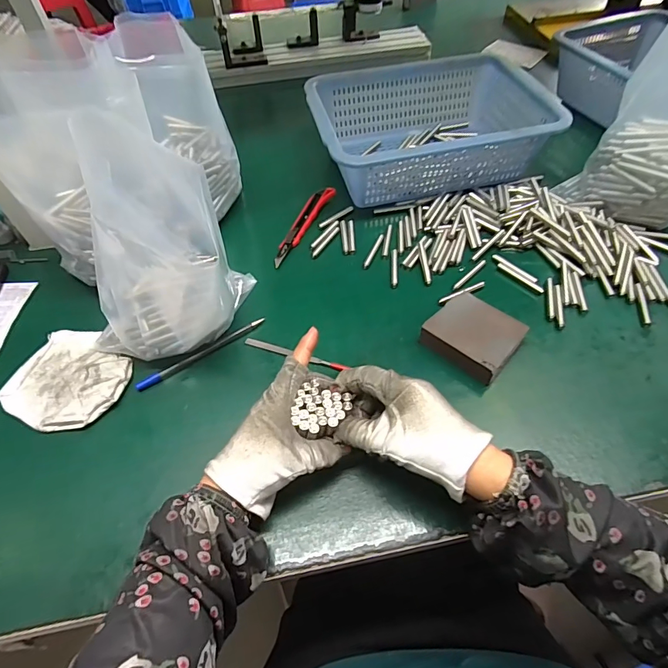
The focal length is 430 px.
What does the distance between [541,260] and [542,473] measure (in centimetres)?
31.6

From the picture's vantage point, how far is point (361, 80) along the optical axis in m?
0.64

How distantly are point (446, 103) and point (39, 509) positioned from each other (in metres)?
0.74

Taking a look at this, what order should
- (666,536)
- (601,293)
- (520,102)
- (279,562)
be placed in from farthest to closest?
1. (520,102)
2. (601,293)
3. (279,562)
4. (666,536)

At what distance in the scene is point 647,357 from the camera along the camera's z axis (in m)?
0.42

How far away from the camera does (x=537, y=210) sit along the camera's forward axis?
20.82 inches

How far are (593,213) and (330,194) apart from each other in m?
0.33

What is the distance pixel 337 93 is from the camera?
0.63 metres

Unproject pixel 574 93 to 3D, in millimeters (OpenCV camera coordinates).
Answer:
(404, -405, 716)

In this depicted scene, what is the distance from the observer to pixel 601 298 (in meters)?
0.47

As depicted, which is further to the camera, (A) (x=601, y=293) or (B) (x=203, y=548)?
(A) (x=601, y=293)

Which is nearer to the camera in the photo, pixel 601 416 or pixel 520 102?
pixel 601 416

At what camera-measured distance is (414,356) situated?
0.44 meters

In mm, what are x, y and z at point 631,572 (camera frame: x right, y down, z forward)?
(180, 145, 259)

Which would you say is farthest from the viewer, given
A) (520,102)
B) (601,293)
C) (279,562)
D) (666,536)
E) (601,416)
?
(520,102)

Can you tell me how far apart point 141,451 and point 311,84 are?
1.740 feet

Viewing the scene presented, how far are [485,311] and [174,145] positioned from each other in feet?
1.40

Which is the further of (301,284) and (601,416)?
(301,284)

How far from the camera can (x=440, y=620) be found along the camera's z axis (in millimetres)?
490

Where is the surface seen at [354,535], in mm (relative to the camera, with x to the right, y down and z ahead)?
(16, 157, 331)

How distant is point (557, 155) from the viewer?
0.80 m

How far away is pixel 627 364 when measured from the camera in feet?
1.38

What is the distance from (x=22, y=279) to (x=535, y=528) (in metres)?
0.61
